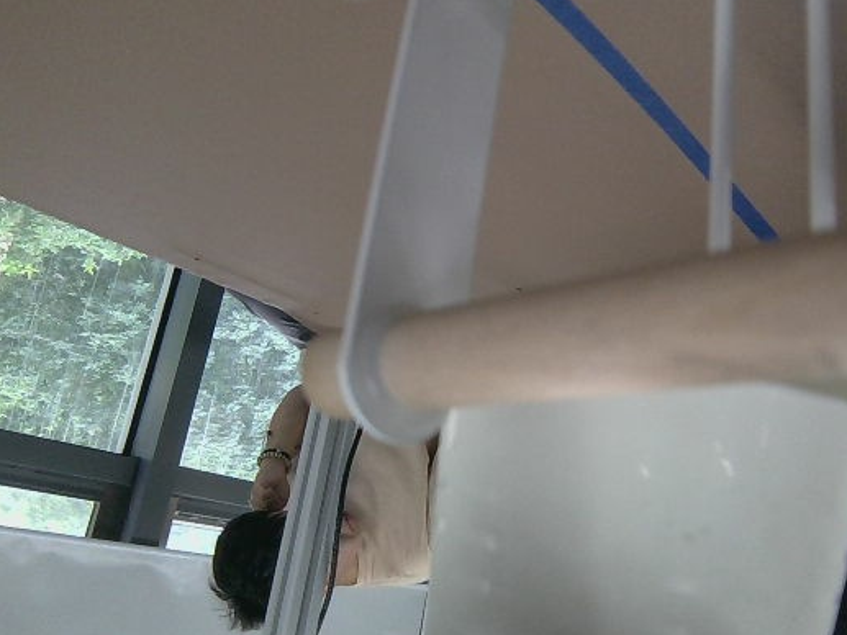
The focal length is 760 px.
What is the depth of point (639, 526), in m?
0.101
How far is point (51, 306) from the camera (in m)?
1.801
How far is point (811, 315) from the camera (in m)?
0.064
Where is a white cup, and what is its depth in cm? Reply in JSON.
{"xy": [634, 581], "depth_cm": 10.2}
